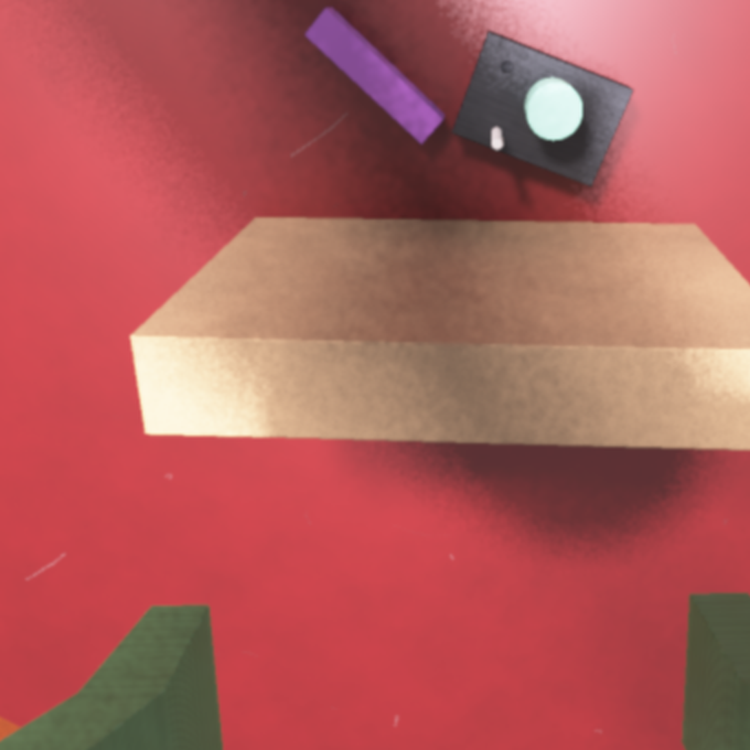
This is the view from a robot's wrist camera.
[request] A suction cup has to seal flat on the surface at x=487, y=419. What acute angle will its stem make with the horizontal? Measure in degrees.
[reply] 90
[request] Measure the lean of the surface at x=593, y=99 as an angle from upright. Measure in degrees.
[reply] 90
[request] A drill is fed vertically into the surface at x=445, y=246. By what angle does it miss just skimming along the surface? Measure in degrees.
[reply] 0
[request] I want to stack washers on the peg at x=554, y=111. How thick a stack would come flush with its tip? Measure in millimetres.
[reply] 22
